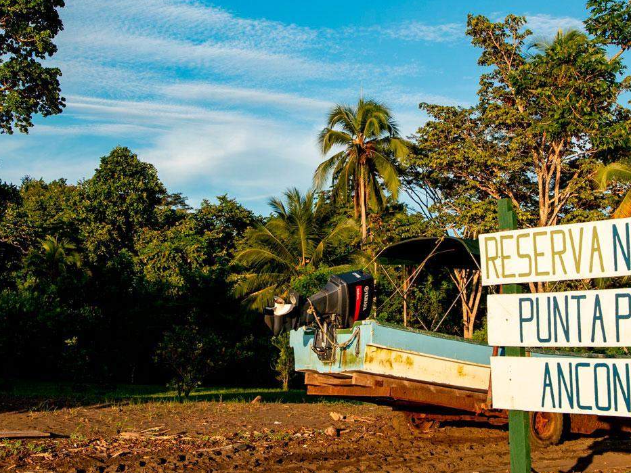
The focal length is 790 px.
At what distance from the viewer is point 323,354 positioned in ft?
36.1

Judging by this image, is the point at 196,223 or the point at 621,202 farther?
the point at 196,223

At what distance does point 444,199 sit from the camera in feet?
81.1

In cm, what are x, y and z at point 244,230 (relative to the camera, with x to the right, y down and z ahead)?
(-296, -24, 3317)

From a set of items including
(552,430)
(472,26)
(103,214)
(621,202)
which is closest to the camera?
(552,430)

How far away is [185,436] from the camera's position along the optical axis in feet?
37.5

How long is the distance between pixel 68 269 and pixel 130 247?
3.54m

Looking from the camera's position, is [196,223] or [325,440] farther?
[196,223]

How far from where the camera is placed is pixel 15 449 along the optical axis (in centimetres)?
989

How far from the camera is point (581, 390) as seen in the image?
5.31 meters

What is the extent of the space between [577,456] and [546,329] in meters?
4.37

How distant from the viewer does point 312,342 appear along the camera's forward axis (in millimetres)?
11214

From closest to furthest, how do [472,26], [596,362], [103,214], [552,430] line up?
[596,362], [552,430], [472,26], [103,214]

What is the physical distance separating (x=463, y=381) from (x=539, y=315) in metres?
5.27

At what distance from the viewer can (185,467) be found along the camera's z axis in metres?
9.15

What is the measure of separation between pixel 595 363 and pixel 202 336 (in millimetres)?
19938

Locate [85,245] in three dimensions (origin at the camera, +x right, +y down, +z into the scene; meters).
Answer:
(-8.32, 0.33, 28.61)

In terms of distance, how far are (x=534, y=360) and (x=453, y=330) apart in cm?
1260

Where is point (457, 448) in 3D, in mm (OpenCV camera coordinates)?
(1884, 2822, 10398)

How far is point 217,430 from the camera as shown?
1225cm

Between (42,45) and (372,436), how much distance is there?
78.4 ft

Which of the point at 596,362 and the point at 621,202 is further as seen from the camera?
the point at 621,202

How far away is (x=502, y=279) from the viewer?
580cm
